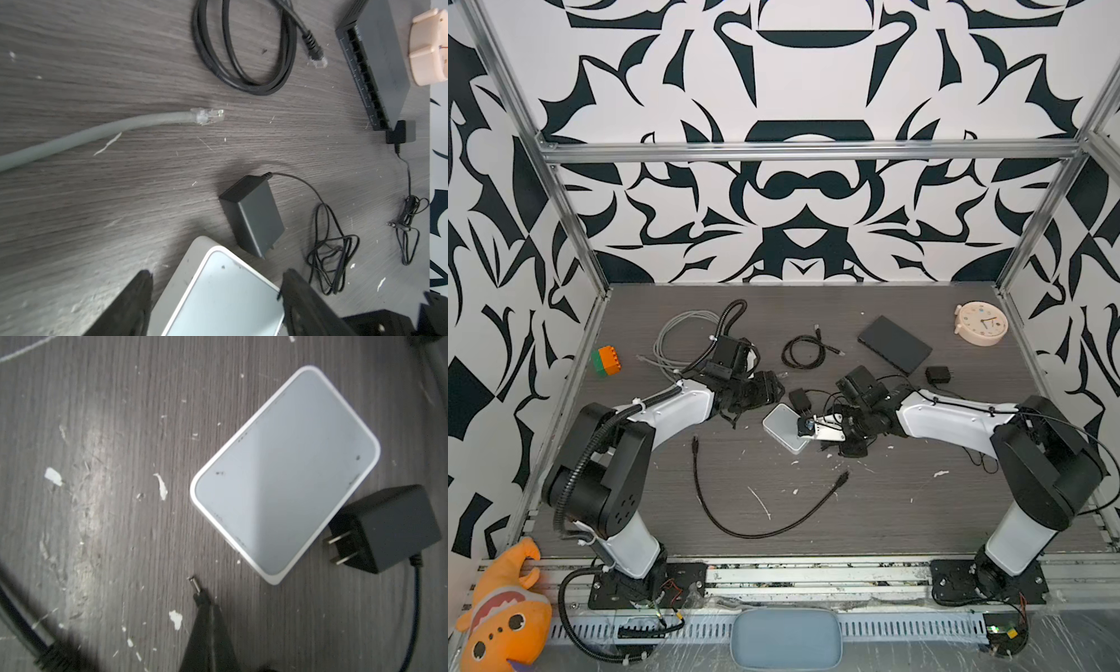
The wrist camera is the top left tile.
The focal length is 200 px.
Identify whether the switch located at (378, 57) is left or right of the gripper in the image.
right
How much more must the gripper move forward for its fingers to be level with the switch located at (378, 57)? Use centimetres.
23.2 centimetres
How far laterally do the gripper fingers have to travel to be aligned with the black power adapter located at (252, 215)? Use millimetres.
right by 29 millimetres
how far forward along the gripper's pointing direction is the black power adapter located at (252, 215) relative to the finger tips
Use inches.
2.3 inches
